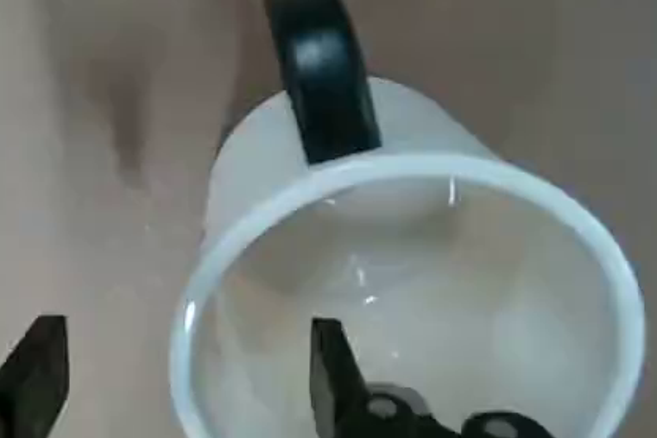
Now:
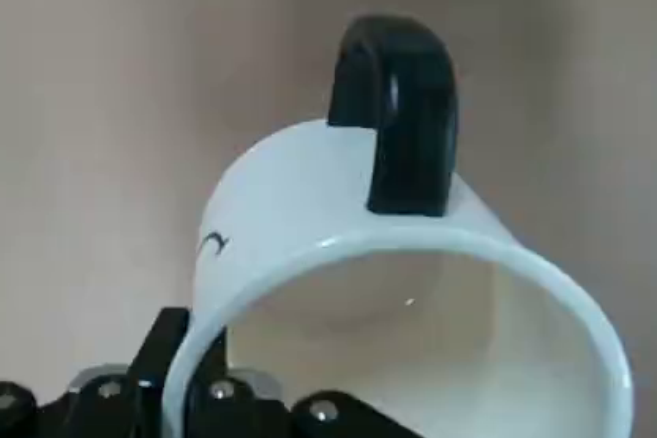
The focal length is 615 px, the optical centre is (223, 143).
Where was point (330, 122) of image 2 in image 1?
moved
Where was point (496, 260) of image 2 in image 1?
moved
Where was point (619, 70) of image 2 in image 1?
out of view
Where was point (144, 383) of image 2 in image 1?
on the gripper
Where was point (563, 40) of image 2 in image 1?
out of view
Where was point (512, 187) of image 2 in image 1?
out of view
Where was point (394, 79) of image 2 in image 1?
moved
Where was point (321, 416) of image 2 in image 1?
on the gripper
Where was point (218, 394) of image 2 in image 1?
on the gripper
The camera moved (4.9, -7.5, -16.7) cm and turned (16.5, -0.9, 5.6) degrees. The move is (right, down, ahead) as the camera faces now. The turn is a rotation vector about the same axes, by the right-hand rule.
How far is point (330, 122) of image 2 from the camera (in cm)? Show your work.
Match in image 1: it moved, so can't triangulate
Depth ≈ 16.1 cm
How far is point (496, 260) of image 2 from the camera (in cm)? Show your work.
Match in image 1: it moved, so can't triangulate
Depth ≈ 11.2 cm
